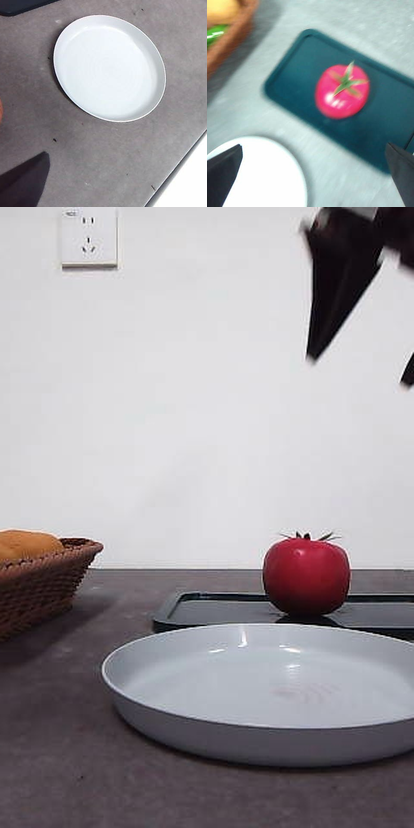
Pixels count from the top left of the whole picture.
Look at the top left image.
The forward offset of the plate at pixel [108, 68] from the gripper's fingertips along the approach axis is 10.9 in.
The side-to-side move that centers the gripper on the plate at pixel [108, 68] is 1.9 in to the left.
